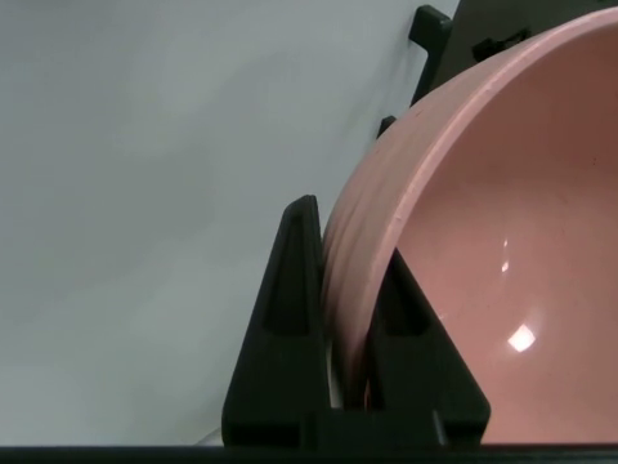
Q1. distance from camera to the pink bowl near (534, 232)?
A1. 16 cm

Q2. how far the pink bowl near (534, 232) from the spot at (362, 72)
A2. 15 cm

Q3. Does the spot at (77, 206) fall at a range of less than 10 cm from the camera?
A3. no

